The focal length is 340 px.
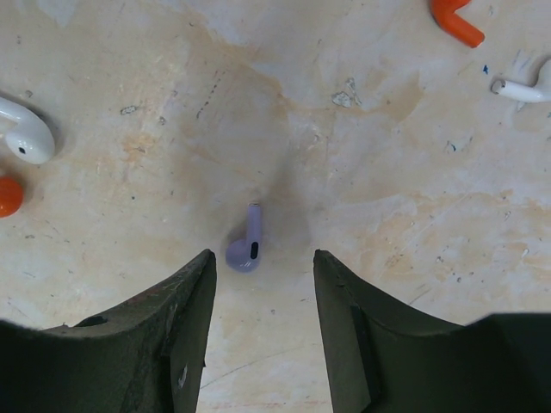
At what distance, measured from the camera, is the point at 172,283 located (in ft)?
0.331

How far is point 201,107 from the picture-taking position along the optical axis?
134mm

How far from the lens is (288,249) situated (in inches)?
6.47

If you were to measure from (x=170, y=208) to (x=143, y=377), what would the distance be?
0.310ft

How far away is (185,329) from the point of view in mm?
92

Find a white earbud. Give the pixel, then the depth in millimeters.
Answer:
(26, 133), 120 millimeters

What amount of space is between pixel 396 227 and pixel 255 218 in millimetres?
71

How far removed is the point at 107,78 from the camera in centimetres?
12.5

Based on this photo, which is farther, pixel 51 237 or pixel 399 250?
pixel 399 250

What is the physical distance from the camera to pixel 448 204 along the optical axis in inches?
6.56

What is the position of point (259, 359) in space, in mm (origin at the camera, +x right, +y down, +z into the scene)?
(-9, 85, 190)

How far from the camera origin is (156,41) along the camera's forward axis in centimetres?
12.3

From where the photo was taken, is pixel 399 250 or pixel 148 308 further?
pixel 399 250

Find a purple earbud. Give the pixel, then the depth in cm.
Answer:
[247, 245], 15.7 cm

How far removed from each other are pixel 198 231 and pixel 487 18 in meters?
0.150

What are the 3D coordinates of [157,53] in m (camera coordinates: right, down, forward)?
(-0.044, -0.058, 0.124)

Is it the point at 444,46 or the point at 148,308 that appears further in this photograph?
the point at 444,46

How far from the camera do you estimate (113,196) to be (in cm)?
14.3
